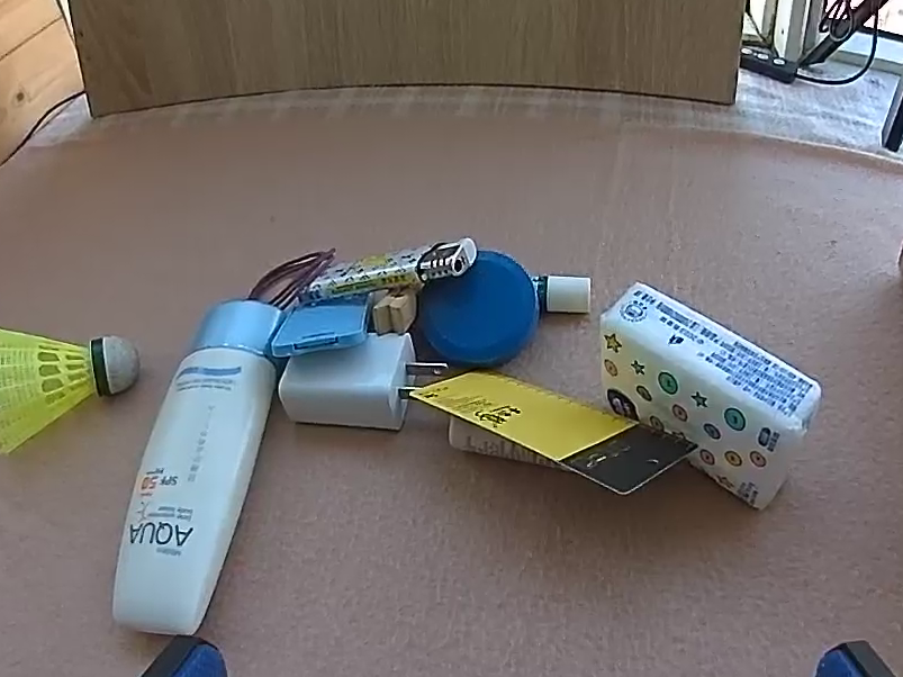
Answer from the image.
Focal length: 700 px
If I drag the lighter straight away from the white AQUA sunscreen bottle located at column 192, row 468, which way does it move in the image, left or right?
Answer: Right
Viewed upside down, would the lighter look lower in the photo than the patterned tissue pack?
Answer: Yes
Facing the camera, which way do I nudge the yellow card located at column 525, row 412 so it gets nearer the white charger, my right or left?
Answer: Right
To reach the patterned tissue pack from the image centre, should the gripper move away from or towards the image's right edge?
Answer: Towards
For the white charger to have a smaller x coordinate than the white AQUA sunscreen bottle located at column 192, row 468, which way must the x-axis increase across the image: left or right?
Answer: Left
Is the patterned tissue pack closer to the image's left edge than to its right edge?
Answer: No
